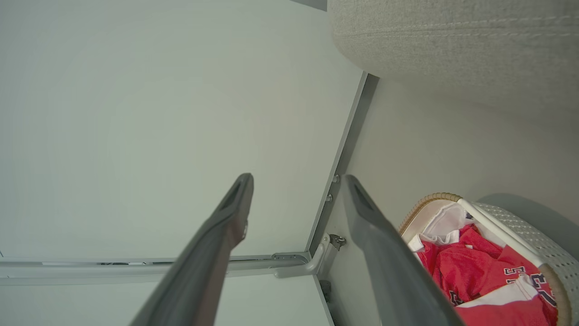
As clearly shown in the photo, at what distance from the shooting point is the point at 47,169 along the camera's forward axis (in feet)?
2.068

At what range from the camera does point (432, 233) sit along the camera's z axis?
0.434 meters

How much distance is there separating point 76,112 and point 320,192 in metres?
0.837

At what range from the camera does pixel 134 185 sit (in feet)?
2.431

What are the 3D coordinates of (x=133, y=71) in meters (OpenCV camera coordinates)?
(-0.415, -0.287, 0.578)

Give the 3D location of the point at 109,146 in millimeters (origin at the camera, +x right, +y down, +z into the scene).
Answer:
(-540, -98, 652)

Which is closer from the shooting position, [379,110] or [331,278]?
[379,110]

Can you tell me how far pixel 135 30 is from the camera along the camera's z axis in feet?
1.765

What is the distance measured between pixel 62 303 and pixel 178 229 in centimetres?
43.1

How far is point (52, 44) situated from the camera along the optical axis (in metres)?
0.489

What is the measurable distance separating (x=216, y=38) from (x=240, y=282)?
2.822 feet

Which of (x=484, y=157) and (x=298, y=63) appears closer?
(x=484, y=157)

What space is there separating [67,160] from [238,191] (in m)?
0.837

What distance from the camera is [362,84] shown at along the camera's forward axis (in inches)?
29.22

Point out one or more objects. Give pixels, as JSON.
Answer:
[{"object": "basket", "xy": [511, 217]}]

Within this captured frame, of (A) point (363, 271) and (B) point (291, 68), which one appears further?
(A) point (363, 271)

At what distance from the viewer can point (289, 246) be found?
1.103 metres

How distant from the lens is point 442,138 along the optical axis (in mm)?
531
